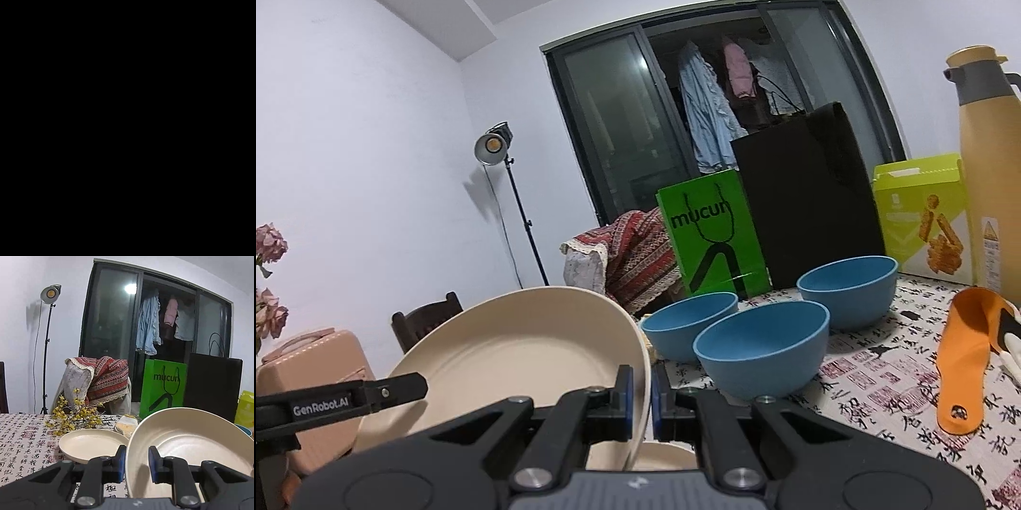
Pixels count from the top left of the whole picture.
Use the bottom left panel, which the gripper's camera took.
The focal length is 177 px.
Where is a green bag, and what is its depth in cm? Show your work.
Location: (163, 388)
Endpoints: (142, 388), (184, 393)
Span in pixels = sqrt((184 - 142)^2 + (393 - 388)^2) = 42 px
Physical span: about 19.6 cm
Depth = focal length * physical span / span in pixels = 177 * 19.6 / 42 = 82.6 cm
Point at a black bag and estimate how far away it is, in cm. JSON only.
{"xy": [213, 386], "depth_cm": 75.6}
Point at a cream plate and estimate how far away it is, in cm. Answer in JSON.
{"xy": [189, 449], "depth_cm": 19.6}
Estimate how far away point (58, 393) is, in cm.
125.1
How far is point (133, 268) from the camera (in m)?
1.881
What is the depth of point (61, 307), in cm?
163.8
